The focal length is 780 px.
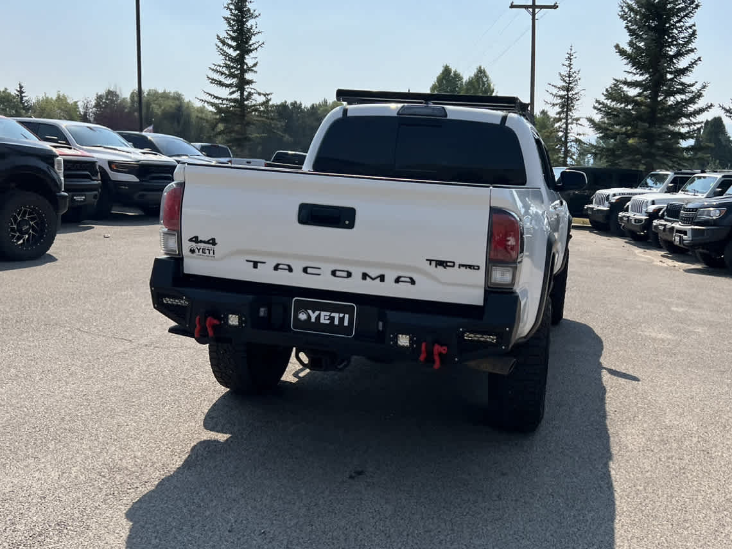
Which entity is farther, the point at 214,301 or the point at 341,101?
the point at 341,101

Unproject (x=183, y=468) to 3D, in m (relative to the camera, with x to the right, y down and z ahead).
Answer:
(-0.92, 0.98, 4.00)

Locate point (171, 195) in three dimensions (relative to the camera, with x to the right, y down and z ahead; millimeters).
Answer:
(-1045, -426, 4215)

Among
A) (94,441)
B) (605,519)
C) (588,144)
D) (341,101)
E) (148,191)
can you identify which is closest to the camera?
(605,519)

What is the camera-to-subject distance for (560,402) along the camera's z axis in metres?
5.38

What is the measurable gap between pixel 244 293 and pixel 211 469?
91 centimetres

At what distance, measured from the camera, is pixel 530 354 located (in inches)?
170

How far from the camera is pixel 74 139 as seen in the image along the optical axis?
17302 mm

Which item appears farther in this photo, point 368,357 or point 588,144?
point 588,144

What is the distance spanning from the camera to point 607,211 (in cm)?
2181

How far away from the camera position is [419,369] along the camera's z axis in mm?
6240

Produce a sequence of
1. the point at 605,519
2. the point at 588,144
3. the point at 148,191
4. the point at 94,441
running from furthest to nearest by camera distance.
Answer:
the point at 588,144
the point at 148,191
the point at 94,441
the point at 605,519

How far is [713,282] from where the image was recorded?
12.2m

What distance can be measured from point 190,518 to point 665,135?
4013 centimetres

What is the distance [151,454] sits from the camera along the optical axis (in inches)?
164

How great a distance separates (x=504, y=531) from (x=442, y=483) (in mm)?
562

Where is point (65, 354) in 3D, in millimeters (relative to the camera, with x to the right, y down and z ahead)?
(-2299, 613, 6061)

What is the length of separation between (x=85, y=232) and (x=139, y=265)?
4.60 m

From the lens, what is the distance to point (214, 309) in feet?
13.3

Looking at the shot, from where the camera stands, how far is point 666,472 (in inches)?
166

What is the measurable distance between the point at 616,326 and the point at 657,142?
1347 inches

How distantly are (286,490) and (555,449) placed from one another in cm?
162

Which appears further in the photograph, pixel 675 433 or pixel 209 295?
pixel 675 433
